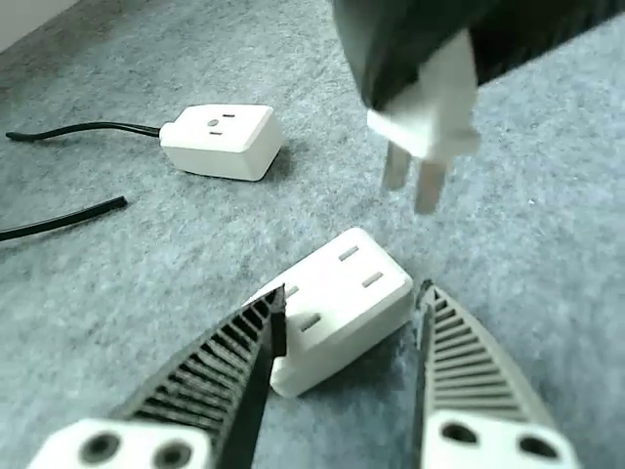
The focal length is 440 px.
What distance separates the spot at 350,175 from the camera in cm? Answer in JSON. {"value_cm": 18.0}
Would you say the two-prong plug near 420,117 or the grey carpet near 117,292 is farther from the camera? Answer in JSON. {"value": "grey carpet"}
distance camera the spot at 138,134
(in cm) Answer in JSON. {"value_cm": 23.6}
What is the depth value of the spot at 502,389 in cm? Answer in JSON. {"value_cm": 8.2}
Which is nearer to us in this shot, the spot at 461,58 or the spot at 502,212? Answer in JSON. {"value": "spot at 461,58"}
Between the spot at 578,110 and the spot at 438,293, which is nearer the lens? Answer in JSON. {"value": "spot at 438,293"}
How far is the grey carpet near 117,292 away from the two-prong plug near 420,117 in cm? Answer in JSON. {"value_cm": 13.4}
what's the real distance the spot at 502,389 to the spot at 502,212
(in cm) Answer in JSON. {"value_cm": 8.6}
